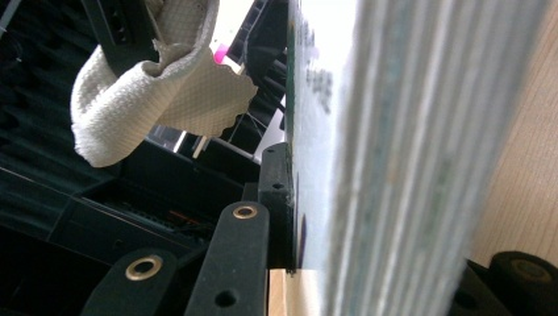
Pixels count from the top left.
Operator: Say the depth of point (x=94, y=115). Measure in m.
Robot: 0.14 metres
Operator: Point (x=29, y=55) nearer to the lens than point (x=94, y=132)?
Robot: no
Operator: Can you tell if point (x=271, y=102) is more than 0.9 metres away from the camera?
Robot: yes
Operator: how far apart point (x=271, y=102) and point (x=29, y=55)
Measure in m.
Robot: 1.67 metres
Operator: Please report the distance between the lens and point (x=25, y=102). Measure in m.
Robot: 1.89 metres
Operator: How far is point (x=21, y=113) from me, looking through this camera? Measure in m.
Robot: 1.88 metres
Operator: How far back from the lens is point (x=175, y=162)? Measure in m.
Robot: 1.73 metres
